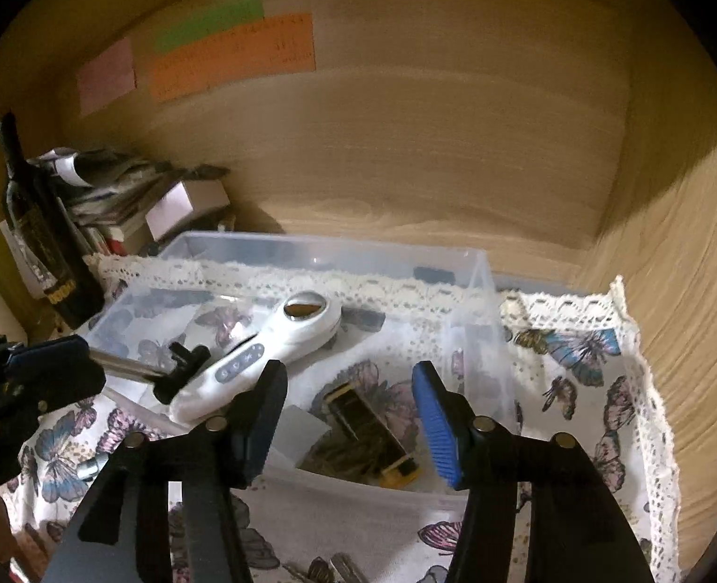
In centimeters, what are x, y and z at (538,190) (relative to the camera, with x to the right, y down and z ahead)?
(18.2, -10.3, 23.9)

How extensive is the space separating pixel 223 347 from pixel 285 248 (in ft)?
0.318

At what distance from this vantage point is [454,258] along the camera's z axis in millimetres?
198

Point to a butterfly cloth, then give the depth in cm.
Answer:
[586, 362], 19.3 cm

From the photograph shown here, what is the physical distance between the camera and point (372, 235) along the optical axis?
0.314m

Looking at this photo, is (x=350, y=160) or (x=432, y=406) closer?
(x=432, y=406)

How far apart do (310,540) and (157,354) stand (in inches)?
7.78

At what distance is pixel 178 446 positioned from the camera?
0.064 meters

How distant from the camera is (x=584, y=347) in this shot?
20.0cm

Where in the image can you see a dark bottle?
(36, 231)

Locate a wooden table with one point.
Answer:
[661,315]

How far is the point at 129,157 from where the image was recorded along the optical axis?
26.1cm

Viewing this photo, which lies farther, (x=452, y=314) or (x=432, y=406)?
(x=452, y=314)

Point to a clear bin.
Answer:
(478, 287)

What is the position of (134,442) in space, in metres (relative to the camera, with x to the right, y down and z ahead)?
(-0.066, 0.044, 0.057)

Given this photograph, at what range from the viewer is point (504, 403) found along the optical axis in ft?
0.350

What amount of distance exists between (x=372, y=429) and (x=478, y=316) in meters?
0.098

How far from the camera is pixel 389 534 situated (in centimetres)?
12.0

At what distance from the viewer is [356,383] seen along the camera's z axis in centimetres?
19.8

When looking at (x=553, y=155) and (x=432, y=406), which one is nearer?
(x=432, y=406)

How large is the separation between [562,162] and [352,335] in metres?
0.263
